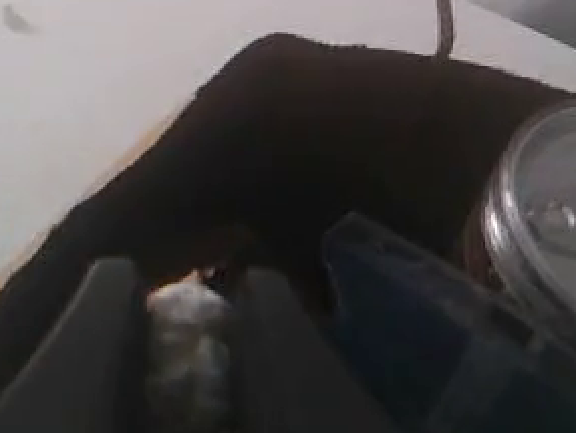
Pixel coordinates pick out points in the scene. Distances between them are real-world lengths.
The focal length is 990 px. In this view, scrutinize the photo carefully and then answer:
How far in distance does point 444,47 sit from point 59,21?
257 mm

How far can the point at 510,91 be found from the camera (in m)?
0.30

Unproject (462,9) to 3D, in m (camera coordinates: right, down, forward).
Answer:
(0.122, -0.146, 0.700)

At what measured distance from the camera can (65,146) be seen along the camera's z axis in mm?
582

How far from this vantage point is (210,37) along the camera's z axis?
654 mm

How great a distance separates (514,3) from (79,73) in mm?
368

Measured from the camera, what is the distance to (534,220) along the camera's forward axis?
0.24m

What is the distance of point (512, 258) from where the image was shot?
0.782 feet

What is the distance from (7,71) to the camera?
0.61m

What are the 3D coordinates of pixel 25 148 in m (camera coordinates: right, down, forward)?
(-0.155, -0.039, 0.577)

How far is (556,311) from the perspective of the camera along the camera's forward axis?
0.23 metres

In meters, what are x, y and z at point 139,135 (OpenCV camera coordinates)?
(-0.089, -0.048, 0.593)

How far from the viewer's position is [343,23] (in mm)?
678

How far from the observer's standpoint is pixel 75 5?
25.84 inches
